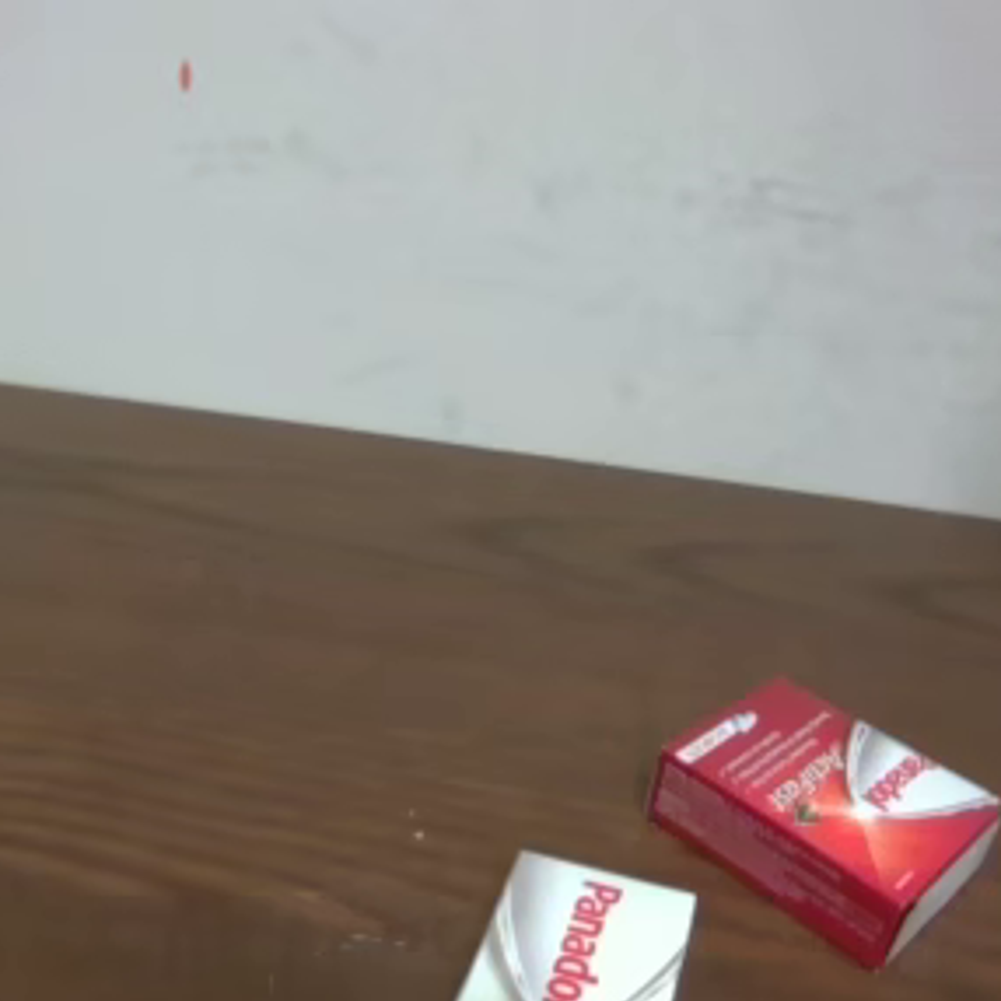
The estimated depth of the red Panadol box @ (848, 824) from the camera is 33.7 centimeters.
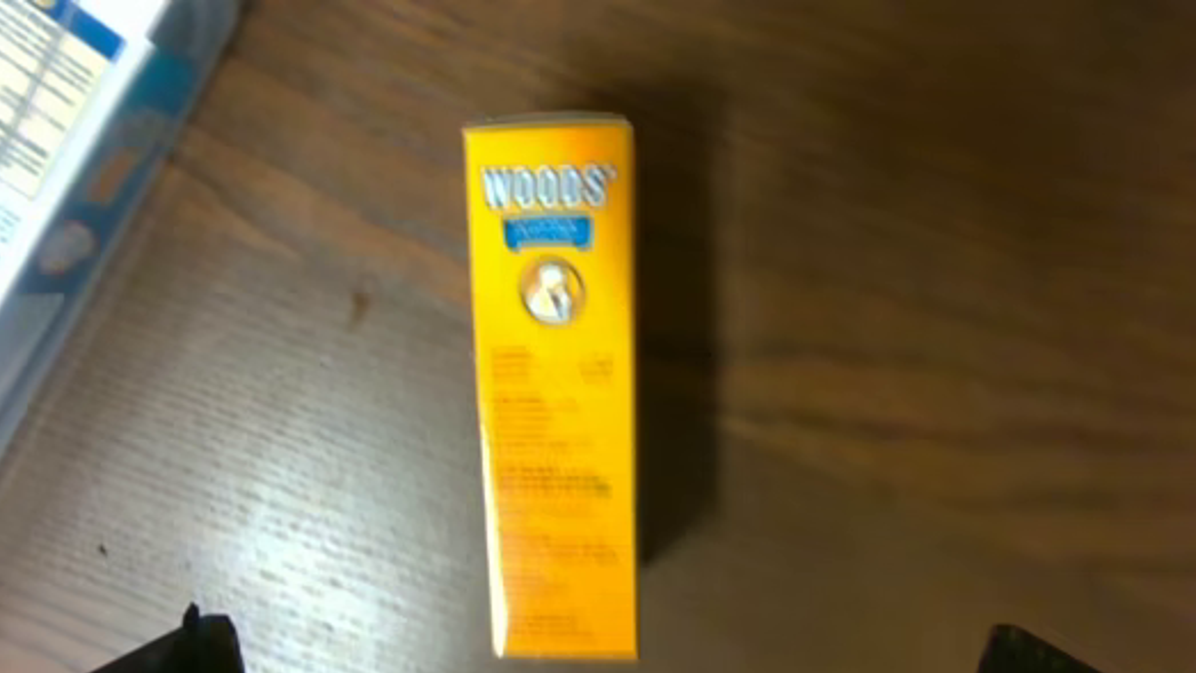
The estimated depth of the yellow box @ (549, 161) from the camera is 18.1 centimeters.
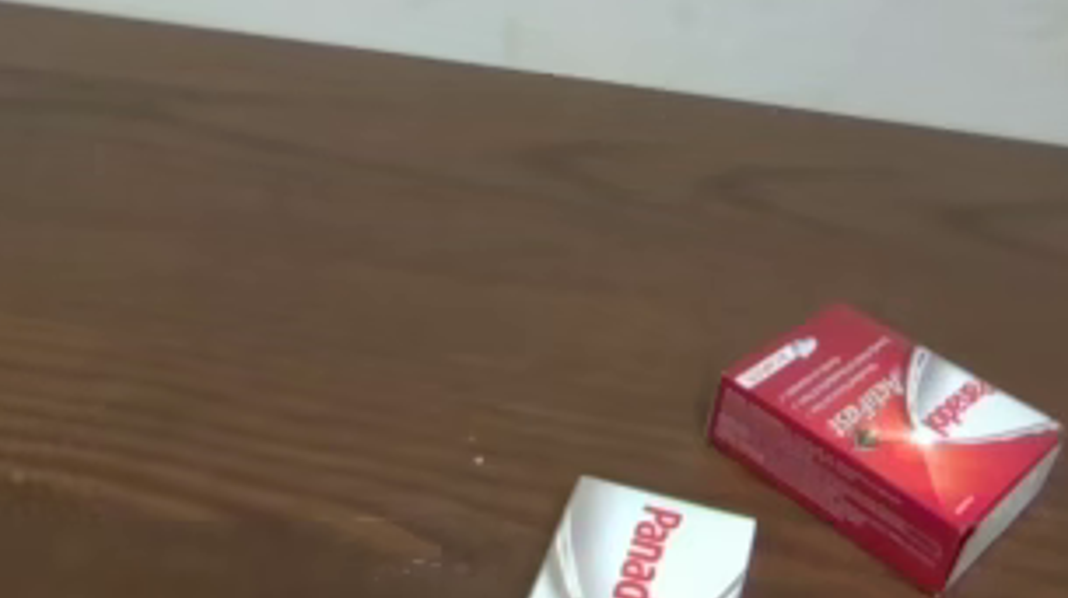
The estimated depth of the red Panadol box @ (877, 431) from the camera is 34.2 centimeters.
